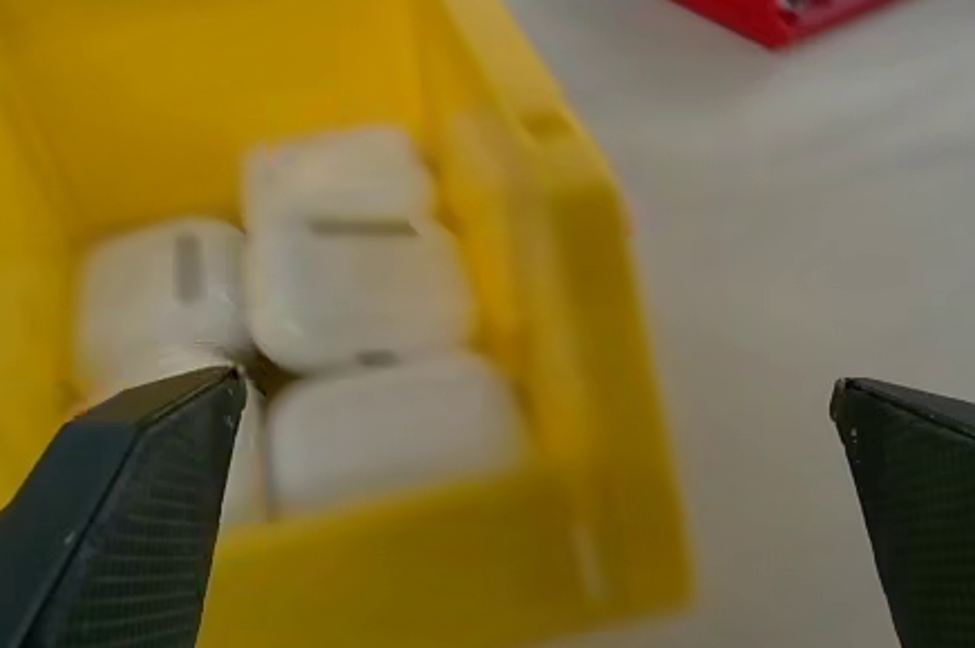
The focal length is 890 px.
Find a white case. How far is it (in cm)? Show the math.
Position in the image: (354, 434)
Edge pixels: (268, 455), (513, 402)
Size in pixels = √((513 - 268)² + (455 - 402)²) = 251 px
Real size ≈ 4.9 cm
Depth = focal length × real size / size in pixels = 890 × 4.9 / 251 = 17.4 cm
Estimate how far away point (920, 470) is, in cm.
8.2
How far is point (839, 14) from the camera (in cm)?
29.7
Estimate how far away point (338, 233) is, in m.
0.207
